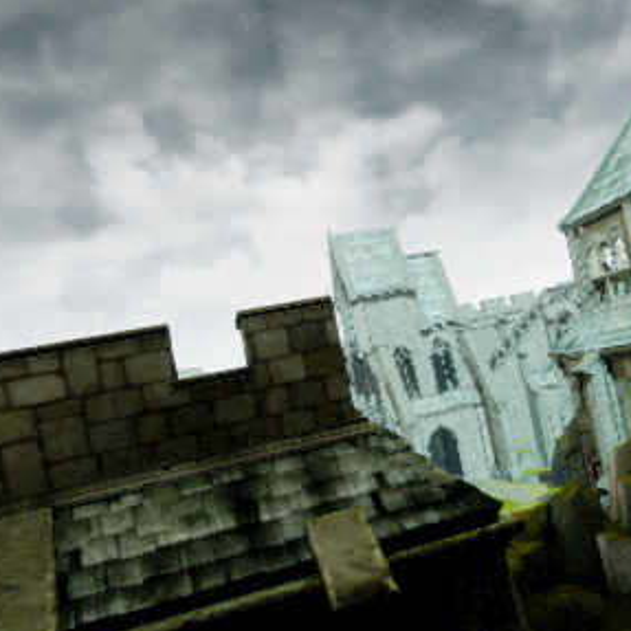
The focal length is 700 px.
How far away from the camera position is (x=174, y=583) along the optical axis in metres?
8.59

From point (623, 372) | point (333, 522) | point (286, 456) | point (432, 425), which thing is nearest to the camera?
point (333, 522)

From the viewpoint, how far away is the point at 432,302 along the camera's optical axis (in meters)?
55.8

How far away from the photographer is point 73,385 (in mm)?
9863

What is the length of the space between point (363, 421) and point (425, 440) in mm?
43904

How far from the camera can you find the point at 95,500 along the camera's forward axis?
947 cm

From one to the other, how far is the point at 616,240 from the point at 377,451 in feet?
71.2

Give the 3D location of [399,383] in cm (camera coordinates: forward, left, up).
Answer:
(5065, -632, -520)

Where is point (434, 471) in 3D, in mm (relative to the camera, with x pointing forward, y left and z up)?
(9700, -1718, -2254)

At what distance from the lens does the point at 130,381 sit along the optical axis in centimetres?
998

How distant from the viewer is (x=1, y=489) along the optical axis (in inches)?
376

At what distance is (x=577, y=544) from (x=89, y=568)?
609 inches

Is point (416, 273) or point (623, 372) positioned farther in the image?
point (416, 273)

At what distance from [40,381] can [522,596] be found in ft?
46.8

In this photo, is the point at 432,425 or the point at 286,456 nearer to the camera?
the point at 286,456

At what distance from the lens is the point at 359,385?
198 feet

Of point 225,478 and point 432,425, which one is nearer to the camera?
point 225,478

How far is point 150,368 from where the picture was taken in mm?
10050

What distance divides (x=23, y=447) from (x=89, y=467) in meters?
0.84

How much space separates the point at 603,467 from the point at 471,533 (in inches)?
679

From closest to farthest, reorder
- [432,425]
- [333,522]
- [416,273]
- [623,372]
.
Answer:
[333,522], [623,372], [432,425], [416,273]

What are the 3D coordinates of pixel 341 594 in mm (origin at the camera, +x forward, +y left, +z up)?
(8159, -344, -3351)

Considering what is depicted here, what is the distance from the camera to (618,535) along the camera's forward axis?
17.0 m
